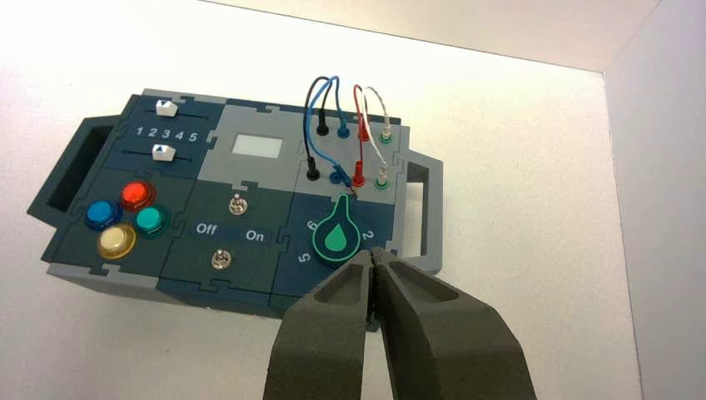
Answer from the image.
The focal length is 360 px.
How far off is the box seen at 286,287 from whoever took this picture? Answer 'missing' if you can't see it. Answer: Around 30.2 cm
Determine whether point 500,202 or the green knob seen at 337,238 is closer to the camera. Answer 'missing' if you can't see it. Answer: The green knob seen at 337,238
